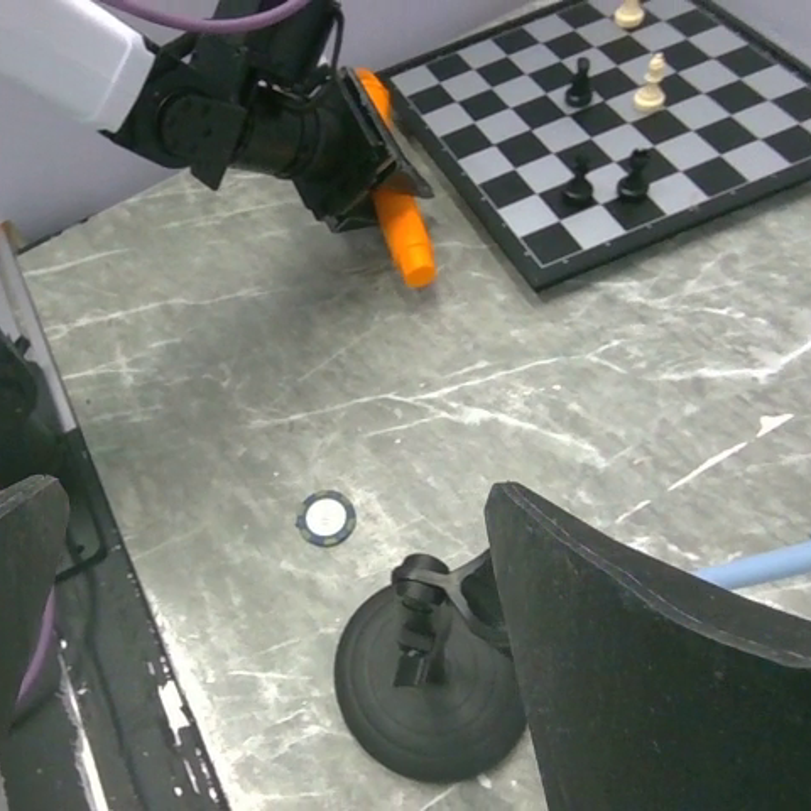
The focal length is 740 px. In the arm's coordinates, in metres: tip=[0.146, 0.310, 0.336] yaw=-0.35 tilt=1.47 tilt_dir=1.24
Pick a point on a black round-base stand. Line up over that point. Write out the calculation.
Black round-base stand: at (436, 727)
Spot straight below the gripper: (406, 751)
Gap right in the picture ~ 0.017 m
Gap up in the picture ~ 0.011 m
Picture right, in the arm's axes = (cos(yaw), sin(yaw)) = (cos(-0.35), sin(-0.35)) = (0.939, -0.343)
Picture up, in the arm's axes = (-sin(yaw), cos(yaw)) = (0.343, 0.939)
Move = gap right * picture right + gap up * picture up = 0.017 * (0.939, -0.343) + 0.011 * (0.343, 0.939) = (0.020, 0.004) m
Target = tip + move = (0.146, 0.310) + (0.020, 0.004) = (0.166, 0.314) m
Distance to move = sqrt(0.020**2 + 0.004**2) = 0.02040 m
Lined up before the move (within 0.02 m)? 0.02040 >= 0.02, so no
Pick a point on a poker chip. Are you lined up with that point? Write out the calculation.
Poker chip: at (328, 511)
Spot straight below the gripper: (406, 751)
Gap right in the picture ~ -0.042 m
Gap up in the picture ~ 0.154 m
Picture right, in the arm's axes = (cos(yaw), sin(yaw)) = (cos(-0.35), sin(-0.35)) = (0.939, -0.343)
Picture up, in the arm's axes = (-sin(yaw), cos(yaw)) = (0.343, 0.939)
Move = gap right * picture right + gap up * picture up = -0.042 * (0.939, -0.343) + 0.154 * (0.343, 0.939) = (0.013, 0.159) m
Target = tip + move = (0.146, 0.310) + (0.013, 0.159) = (0.159, 0.469) m
Distance to move = sqrt(0.013**2 + 0.159**2) = 0.160 m
Lined up (within 0.02 m)? 0.160 >= 0.02, so no
